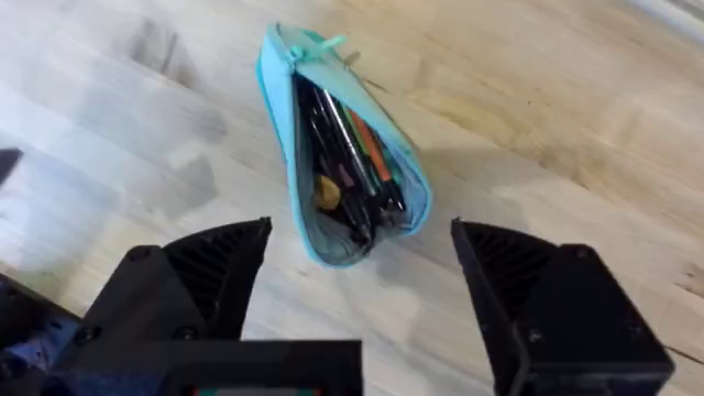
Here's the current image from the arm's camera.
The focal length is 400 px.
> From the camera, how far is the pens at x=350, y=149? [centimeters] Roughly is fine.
The depth is 38 cm.
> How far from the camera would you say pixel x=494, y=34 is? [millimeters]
Around 400 mm.
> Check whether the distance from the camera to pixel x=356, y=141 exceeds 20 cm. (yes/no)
Yes
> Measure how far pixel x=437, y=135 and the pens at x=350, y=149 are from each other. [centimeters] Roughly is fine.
roughly 9 cm
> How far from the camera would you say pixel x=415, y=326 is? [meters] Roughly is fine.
Maybe 0.42 m.
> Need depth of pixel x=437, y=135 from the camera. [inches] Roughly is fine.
About 16 in from the camera.
